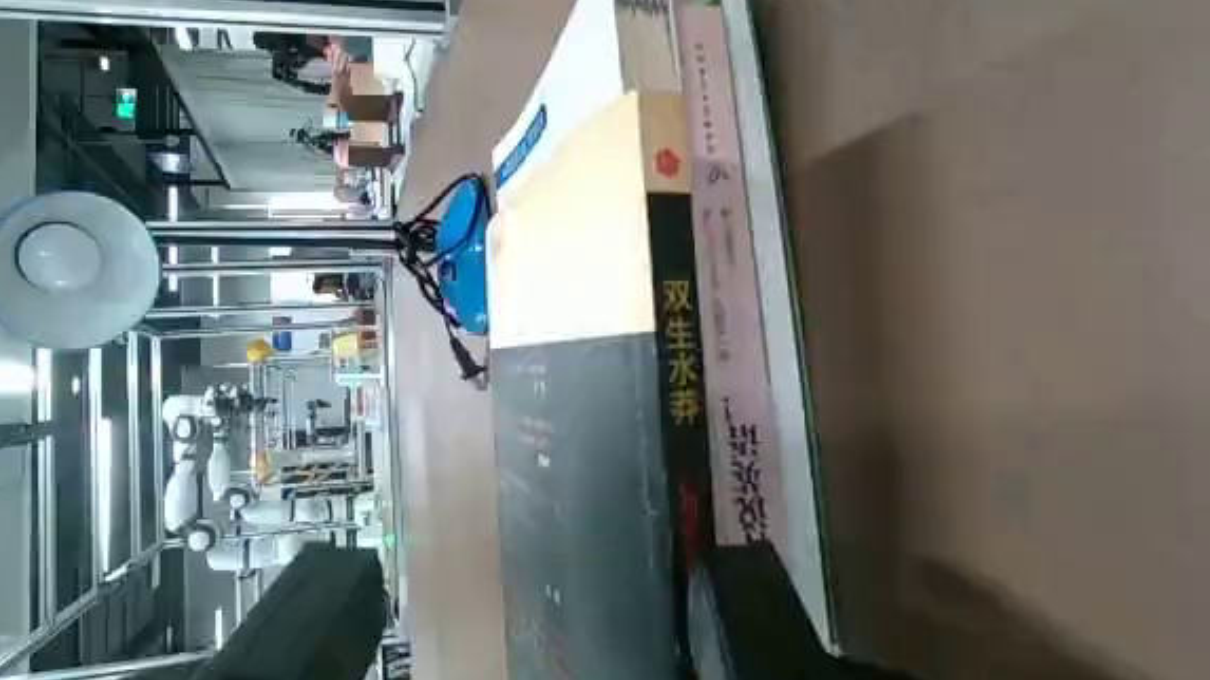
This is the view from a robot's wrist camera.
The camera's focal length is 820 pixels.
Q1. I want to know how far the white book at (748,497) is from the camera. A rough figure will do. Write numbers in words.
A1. nineteen centimetres

